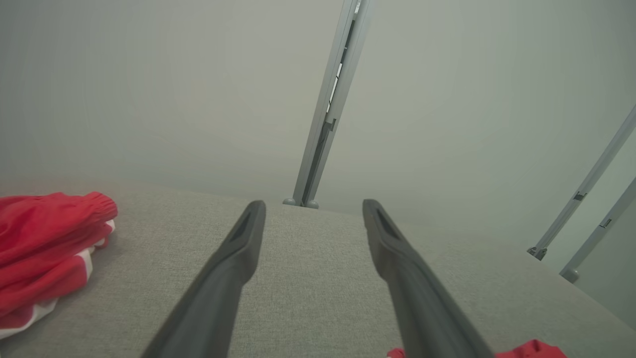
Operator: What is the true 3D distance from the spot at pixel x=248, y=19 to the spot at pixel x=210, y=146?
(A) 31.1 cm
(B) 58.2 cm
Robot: A
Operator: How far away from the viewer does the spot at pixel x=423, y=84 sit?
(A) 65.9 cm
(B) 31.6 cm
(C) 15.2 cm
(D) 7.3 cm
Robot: A
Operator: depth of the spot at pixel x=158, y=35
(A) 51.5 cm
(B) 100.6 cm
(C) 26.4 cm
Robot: A
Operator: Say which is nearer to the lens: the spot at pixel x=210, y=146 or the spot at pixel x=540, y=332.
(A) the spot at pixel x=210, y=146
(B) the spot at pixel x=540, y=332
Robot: B
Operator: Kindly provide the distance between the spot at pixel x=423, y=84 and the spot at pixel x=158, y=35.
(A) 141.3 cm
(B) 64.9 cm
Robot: B
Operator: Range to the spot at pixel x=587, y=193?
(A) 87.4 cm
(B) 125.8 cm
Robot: A
